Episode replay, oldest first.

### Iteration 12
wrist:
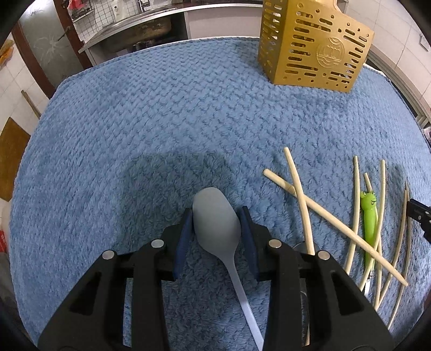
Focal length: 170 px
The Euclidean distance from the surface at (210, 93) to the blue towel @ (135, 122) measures 9 centimeters.

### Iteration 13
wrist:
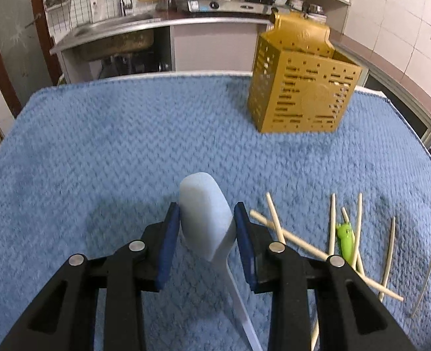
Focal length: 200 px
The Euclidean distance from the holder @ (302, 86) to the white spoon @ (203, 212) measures 22 centimeters.

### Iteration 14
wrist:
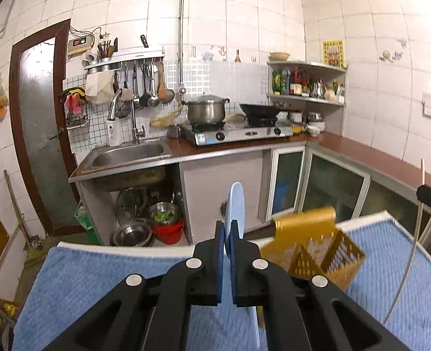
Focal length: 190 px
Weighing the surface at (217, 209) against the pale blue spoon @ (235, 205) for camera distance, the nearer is the pale blue spoon @ (235, 205).
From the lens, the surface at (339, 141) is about 128 centimeters away.
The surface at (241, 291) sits 7 centimeters from the camera.
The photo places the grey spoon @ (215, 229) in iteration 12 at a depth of 11 centimeters.

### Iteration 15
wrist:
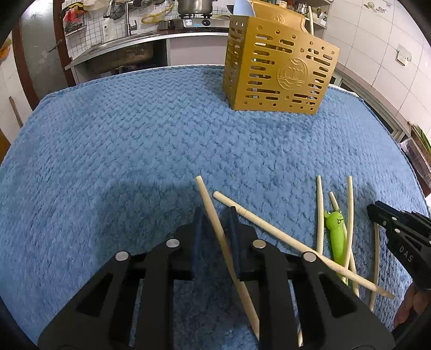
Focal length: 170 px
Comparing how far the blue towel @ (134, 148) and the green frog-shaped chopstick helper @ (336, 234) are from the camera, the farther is the blue towel.
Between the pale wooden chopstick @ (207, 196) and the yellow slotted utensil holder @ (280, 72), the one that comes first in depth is the pale wooden chopstick.
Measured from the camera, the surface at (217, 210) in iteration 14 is 125 centimeters away.
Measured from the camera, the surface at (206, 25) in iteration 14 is 119 centimeters away.
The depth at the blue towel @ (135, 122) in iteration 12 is 17 centimeters.
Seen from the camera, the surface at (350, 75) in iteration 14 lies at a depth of 119 centimeters.
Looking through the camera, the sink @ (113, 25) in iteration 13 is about 75 centimeters away.
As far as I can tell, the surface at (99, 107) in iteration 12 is 19 centimeters from the camera.
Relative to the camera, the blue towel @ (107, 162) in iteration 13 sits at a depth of 24 centimeters.
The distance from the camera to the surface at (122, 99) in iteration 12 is 19 centimeters.
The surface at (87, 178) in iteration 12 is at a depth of 14 centimeters.
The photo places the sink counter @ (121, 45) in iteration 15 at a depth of 58 centimeters.
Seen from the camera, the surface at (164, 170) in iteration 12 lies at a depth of 14 centimeters.
